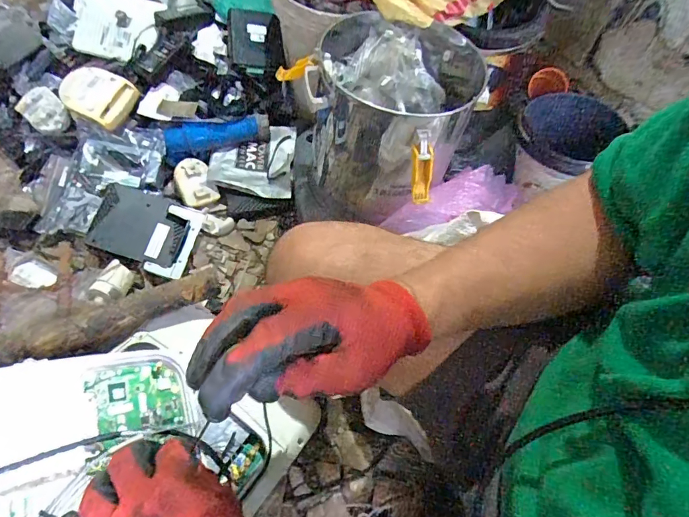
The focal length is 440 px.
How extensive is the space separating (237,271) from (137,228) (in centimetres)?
22.6

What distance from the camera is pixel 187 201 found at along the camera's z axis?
3.225 feet

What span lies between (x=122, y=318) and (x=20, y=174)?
2.584 ft

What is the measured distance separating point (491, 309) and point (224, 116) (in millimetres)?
864

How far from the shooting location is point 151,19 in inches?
39.36

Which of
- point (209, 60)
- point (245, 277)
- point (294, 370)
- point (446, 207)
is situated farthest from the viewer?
point (209, 60)

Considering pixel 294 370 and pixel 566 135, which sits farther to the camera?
pixel 566 135

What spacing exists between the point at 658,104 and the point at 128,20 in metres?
1.227

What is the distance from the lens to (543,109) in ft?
3.301

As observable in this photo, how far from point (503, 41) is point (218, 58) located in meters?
0.653

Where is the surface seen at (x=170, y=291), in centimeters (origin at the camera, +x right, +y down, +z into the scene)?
(-19.1, 3.6, 47.0)

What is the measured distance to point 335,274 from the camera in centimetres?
37.2

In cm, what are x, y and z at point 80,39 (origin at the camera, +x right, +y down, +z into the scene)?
(-62.3, -51.5, 100.2)

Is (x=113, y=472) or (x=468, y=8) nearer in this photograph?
(x=113, y=472)

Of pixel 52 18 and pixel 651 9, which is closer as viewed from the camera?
pixel 651 9

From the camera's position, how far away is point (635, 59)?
3.163 ft

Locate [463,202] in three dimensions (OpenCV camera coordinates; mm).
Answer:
(218, -103, 813)

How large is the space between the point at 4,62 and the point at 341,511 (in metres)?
1.286

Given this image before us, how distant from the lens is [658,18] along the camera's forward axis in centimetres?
92.8

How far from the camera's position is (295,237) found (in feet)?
1.319

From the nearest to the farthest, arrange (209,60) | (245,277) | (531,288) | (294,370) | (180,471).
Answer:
(294,370) < (180,471) < (531,288) < (245,277) < (209,60)

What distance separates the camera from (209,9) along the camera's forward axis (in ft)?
3.497

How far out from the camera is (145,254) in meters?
0.880
